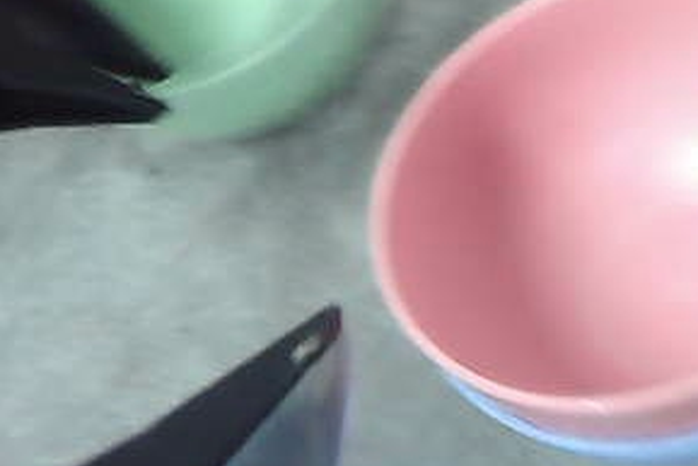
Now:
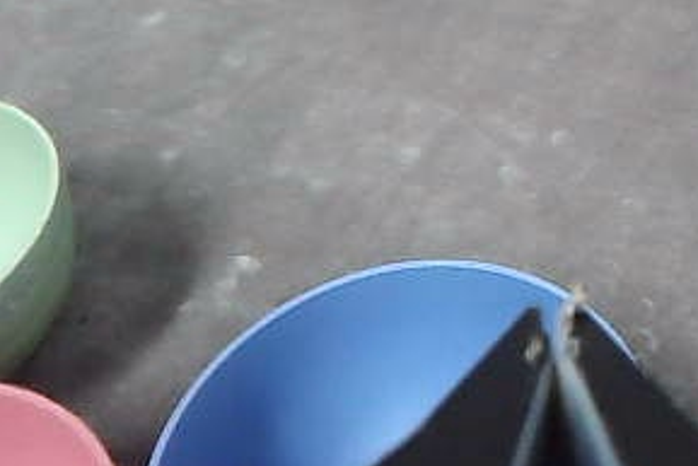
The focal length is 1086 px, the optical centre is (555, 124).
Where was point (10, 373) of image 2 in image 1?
[340, 86]
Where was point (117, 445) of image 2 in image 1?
hidden
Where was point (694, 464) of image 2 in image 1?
on the gripper
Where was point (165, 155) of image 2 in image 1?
out of view
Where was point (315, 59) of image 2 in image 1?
out of view
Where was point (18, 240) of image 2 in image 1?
out of view
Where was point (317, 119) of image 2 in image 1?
out of view
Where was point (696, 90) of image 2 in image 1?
out of view
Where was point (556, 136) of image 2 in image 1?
out of view
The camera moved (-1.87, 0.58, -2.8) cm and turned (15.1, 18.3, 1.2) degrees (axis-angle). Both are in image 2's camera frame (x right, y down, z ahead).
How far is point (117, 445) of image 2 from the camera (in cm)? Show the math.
Match in image 1: hidden, so can't triangulate
Estimated depth ≈ 40.6 cm
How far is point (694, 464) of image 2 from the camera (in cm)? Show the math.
Match in image 1: it moves with the camera, so can't triangulate
Estimated depth ≈ 9.1 cm
